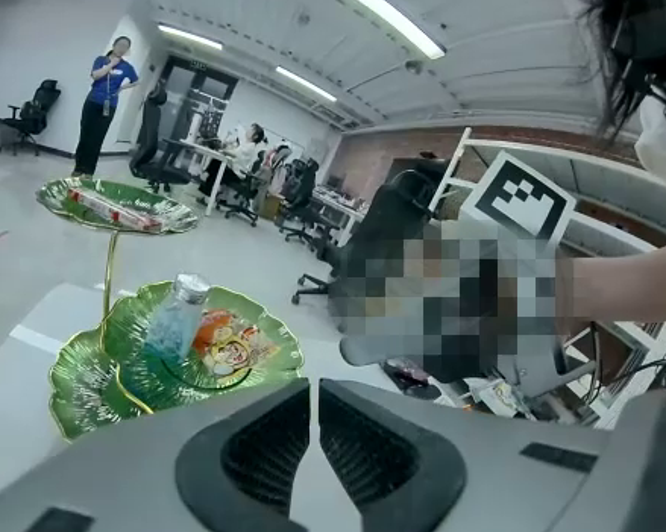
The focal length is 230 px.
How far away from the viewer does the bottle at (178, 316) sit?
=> Its depth is about 16 cm.
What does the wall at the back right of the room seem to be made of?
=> Reddish-brown brick
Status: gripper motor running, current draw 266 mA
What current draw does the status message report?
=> 266 mA
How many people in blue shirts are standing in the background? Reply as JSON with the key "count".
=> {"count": 1}
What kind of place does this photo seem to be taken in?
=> It looks like an open office or workspace with desks and rolling chairs.
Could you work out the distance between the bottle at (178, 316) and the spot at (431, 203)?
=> Straight line: 223 cm.
